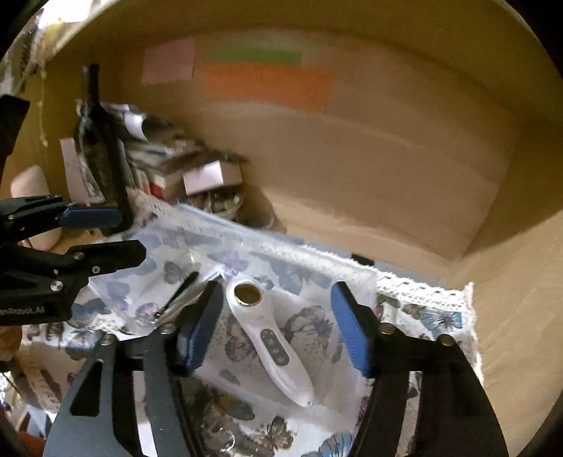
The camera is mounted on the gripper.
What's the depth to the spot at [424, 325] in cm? Depth: 23.8cm.
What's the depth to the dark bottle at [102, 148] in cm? Its depth is about 21.9cm.
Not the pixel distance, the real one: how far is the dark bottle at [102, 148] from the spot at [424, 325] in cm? It comes to 53.0cm.
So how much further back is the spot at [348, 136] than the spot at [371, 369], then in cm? I'd say 21.4cm.
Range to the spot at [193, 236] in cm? Approximately 31.5cm.
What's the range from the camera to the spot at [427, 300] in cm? About 26.2cm.
